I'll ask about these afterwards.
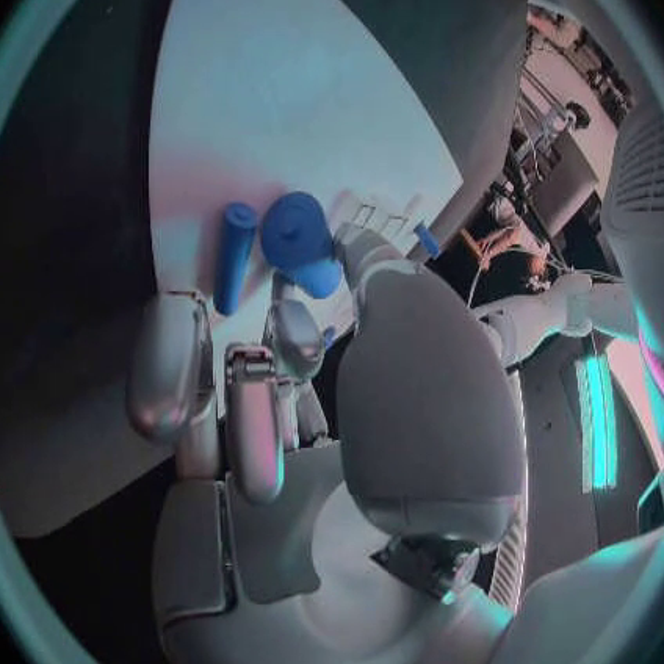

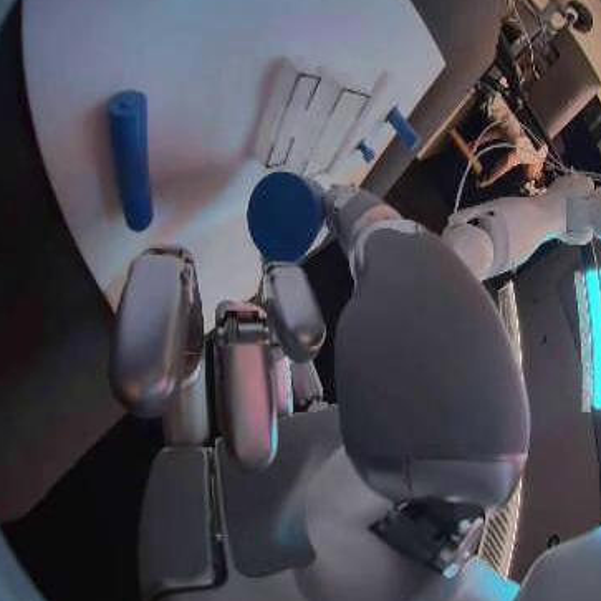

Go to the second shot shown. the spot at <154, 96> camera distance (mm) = 62
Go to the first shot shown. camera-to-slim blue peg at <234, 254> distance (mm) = 80
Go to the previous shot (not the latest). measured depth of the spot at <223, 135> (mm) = 54
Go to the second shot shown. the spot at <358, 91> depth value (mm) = 113
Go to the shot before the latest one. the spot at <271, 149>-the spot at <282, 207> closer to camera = spot at <271, 149>
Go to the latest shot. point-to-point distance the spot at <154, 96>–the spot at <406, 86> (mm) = 241
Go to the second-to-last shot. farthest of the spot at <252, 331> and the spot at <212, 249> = spot at <252, 331>
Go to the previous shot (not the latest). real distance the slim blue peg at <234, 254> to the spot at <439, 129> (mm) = 173
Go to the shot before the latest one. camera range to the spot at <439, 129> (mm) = 127
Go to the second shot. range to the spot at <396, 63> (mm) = 136
